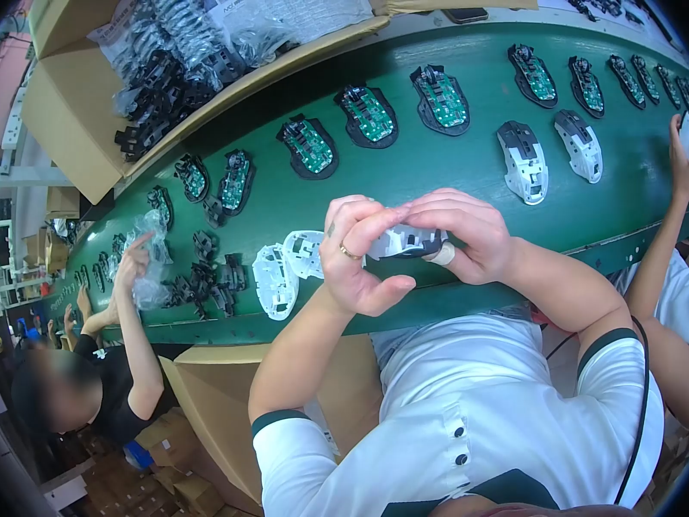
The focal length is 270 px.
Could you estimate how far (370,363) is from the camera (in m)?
0.498

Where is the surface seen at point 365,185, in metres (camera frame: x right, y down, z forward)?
(0.032, -0.107, 0.378)

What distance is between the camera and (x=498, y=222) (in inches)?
8.59

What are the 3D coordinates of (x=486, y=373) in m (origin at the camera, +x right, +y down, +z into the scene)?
(0.190, 0.151, 0.292)

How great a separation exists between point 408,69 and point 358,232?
297mm

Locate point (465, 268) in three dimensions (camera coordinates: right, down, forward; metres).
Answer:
(0.118, 0.010, 0.239)

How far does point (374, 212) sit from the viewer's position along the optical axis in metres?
0.236

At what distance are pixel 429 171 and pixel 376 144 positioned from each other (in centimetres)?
8.4

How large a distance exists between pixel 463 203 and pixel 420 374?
252mm

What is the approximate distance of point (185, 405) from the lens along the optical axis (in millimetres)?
526

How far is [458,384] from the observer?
0.301 meters

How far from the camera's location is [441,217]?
218 mm

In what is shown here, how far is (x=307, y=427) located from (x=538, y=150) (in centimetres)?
47.1

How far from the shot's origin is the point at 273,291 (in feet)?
1.355

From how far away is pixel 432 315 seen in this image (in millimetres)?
355

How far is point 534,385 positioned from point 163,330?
0.758 meters

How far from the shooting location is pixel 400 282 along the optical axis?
0.207m

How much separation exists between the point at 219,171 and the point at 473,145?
43.4cm
